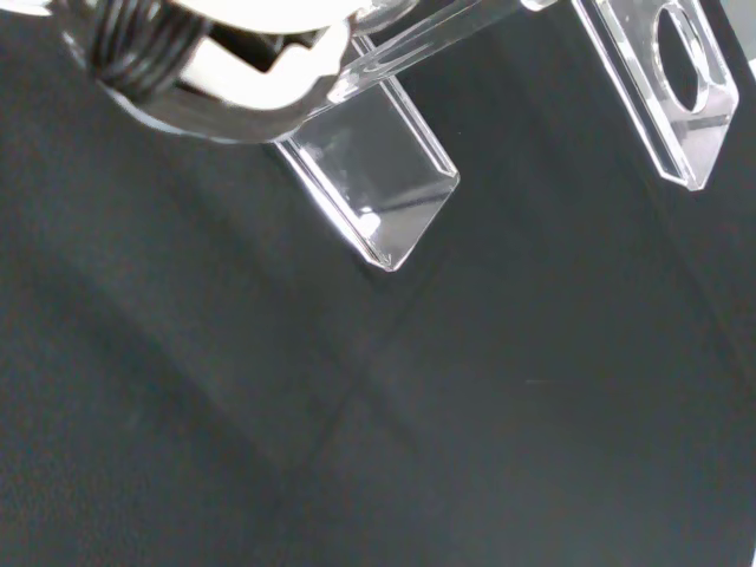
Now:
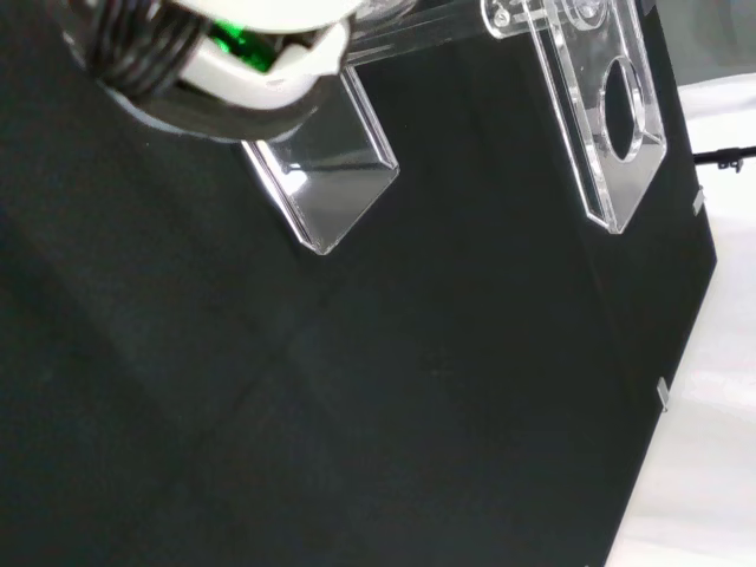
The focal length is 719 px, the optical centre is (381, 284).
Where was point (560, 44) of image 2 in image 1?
[601, 1]
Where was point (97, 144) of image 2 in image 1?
[155, 189]
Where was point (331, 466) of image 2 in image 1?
[434, 489]
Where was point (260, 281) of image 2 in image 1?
[333, 305]
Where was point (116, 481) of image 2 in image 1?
[215, 522]
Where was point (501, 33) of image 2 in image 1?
[538, 4]
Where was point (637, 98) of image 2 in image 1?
[695, 46]
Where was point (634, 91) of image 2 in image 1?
[691, 39]
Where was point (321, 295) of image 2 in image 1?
[398, 313]
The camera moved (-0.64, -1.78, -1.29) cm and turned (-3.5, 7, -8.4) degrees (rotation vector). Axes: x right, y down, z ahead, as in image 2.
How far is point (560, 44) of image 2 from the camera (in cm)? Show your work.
Same point in image 1: (601, 1)
Lens distortion: small
With the camera's turn undone = (601, 1) rotated by (3.5, -7, 8.4) degrees = (554, -12)
Shift in y = -12 − 44 = -56 px
Pixels from centre = -12 − 284 = -296 px
Depth = (focal length × move down − pixels from centre × move ahead) / shift = (719 × (-1.78) − (-296) × (-1.29)) / (-56) = (-1279.82 − 381.84) / (-56) = -1661.66 / (-56) = 29.7 cm
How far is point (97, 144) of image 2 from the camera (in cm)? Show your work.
Same point in image 1: (155, 189)
Lens distortion: small
With the camera's turn undone = (155, 189) rotated by (3.5, -7, 8.4) degrees = (72, 98)
Shift in y = 98 − 144 = -46 px
Pixels from centre = 98 − 284 = -186 px
Depth = (focal length × move down − pixels from centre × move ahead) / shift = (719 × (-1.78) − (-186) × (-1.29)) / (-46) = (-1279.82 − 239.94) / (-46) = -1519.76 / (-46) = 33.0 cm
